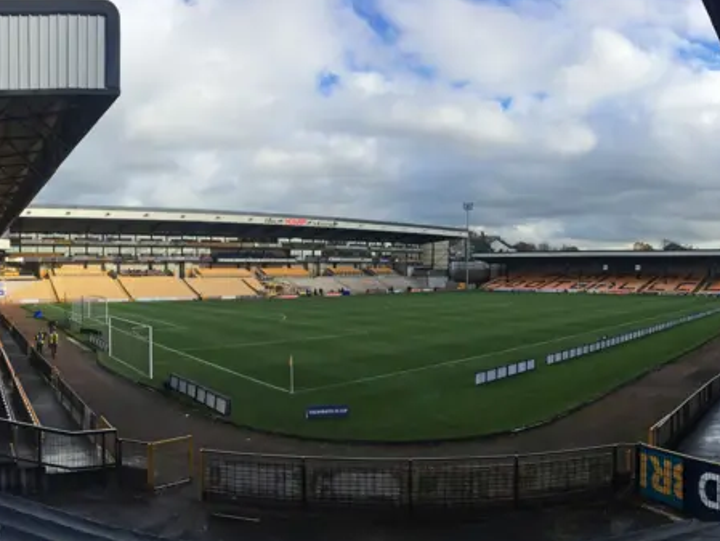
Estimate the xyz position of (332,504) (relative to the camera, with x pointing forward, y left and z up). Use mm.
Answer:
(10641, 449, -3838)

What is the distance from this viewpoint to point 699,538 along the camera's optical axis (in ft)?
20.5

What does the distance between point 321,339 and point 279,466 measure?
23.6 metres

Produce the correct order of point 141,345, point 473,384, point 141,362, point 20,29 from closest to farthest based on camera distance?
point 20,29, point 473,384, point 141,362, point 141,345

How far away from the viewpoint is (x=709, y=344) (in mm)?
33405

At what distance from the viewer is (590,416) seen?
17.5 metres

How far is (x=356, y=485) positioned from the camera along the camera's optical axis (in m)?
10.7

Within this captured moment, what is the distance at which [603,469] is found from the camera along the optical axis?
11.3m

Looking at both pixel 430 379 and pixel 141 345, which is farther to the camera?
pixel 141 345

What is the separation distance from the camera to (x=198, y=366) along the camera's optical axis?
25911mm

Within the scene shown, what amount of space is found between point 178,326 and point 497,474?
111ft

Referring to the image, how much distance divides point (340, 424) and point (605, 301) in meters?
58.5

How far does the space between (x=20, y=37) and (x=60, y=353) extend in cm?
2203

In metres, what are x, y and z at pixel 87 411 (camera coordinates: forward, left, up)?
(14.09, 5.96, -3.08)

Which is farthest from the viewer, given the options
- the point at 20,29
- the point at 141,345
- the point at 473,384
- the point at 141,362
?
the point at 141,345

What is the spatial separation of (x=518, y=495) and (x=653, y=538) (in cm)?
461

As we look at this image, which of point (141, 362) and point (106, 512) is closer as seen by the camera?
point (106, 512)

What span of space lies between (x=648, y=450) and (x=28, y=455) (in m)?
10.5

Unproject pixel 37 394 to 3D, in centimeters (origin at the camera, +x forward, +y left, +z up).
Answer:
(1872, 937, -359)

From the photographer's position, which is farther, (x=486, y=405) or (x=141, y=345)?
(x=141, y=345)

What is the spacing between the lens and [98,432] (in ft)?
36.9

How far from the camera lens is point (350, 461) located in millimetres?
10879

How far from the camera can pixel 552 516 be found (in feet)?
33.9
